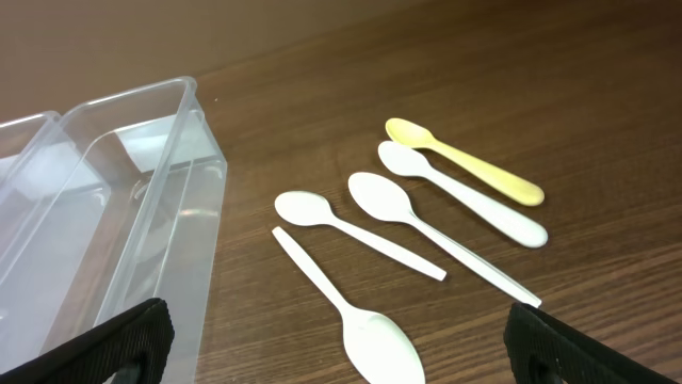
Camera-wise, the surface at column 79, row 235 or the surface at column 432, row 222, which is closer? Going with the surface at column 432, row 222.
What distance separates the surface at column 665, row 197 from the camera? That's 24.6 cm.
is the surface at column 396, row 161 more distant from the lens than the surface at column 531, row 51 Nope
Tell me: the surface at column 333, row 153 or the surface at column 529, row 19, which is nearer the camera? The surface at column 333, row 153 is closer to the camera.
